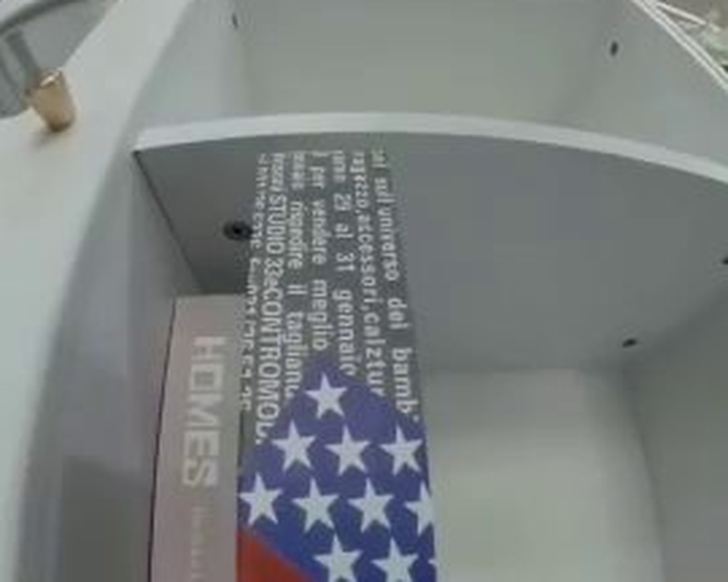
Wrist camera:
(1) Does the pale book at (198, 456) appear closer to the camera than the spot at (276, 181) in this picture? (yes/no)
Solution: No
(2) Does the spot at (44, 87) appear closer to the camera than the spot at (47, 383) in this picture? (yes/no)
Solution: No
(3) Does the spot at (306, 187) appear closer to the camera than the spot at (359, 529) in this picture? (yes/no)
Solution: No
(4) Does the spot at (133, 208) appear closer to the camera than the spot at (365, 192) in this picture? (yes/no)
Solution: No
(5) The spot at (47, 383) is how far from the pale book at (198, 456)? Use cm.
Solution: Approx. 7.9 cm
(6) Distance between the spot at (276, 181) and the spot at (365, 192) please
Use cm.
Solution: Approx. 2.4 cm
